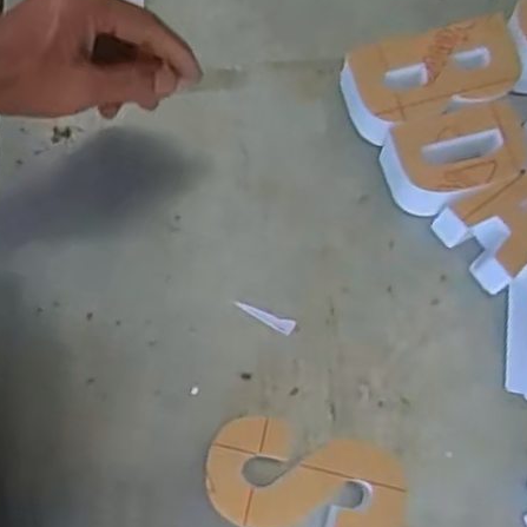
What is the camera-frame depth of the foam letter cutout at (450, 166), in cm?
52.3
